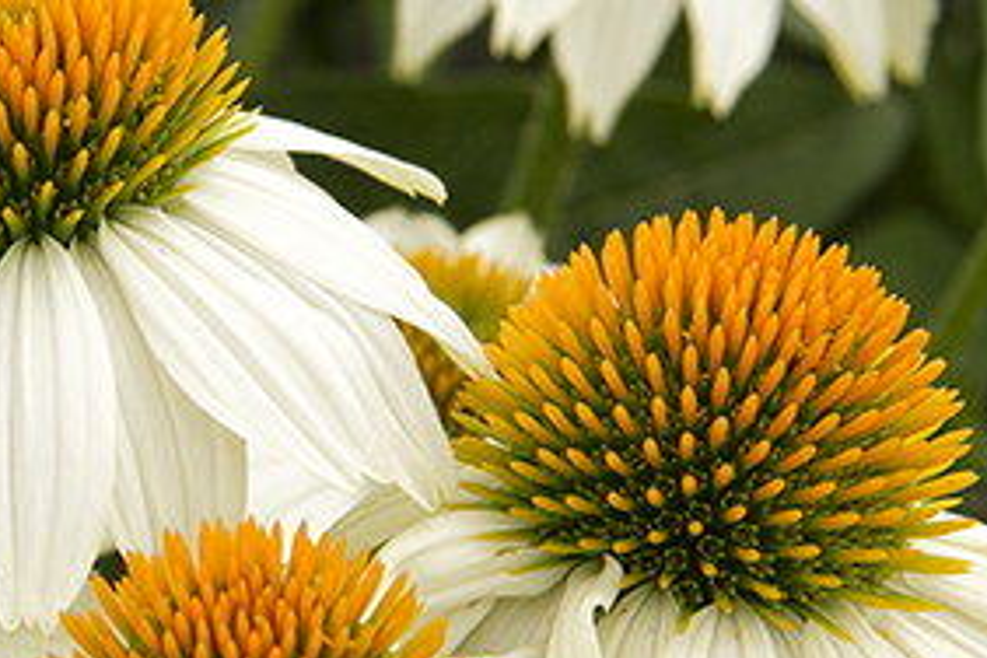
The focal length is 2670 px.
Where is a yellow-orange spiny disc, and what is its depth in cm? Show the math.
Location: (722, 421)
Endpoints: (491, 358), (971, 481)
Size in the image = sqrt((971 - 491)**2 + (481 - 358)**2) = 496 px
Physical size ~ 3.8 cm
Depth = focal length * physical size / size in the image = 2670 * 3.8 / 496 = 20.5 cm
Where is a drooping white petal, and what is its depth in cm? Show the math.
Location: (40, 439)
Endpoints: (29, 621), (50, 239)
Size in the image = sqrt((50 - 29)**2 + (621 - 239)**2) = 383 px
Physical size ~ 2.7 cm
Depth = focal length * physical size / size in the image = 2670 * 2.7 / 383 = 18.8 cm
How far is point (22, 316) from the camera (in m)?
0.195
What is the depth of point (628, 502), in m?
0.202
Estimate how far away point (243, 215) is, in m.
0.202
